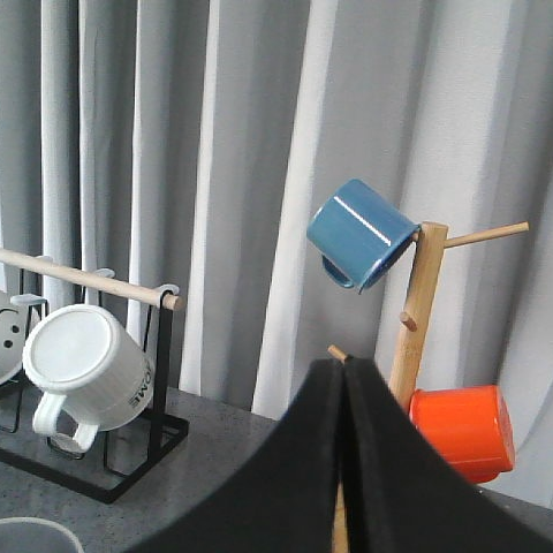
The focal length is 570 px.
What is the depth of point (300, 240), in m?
0.603
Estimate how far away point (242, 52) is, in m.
0.609
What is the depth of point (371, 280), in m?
0.445
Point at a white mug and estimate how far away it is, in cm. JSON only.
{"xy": [95, 375], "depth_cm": 44.9}
